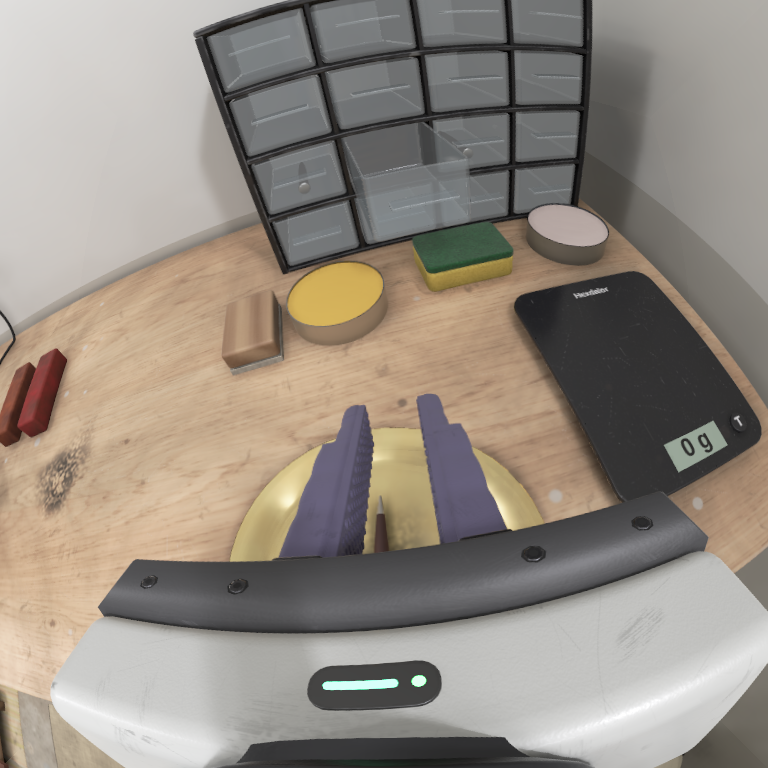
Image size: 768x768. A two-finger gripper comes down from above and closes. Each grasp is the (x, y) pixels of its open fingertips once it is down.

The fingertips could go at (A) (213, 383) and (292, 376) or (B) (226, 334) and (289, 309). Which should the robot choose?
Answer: B

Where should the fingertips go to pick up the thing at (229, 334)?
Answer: [[219, 352], [295, 326]]

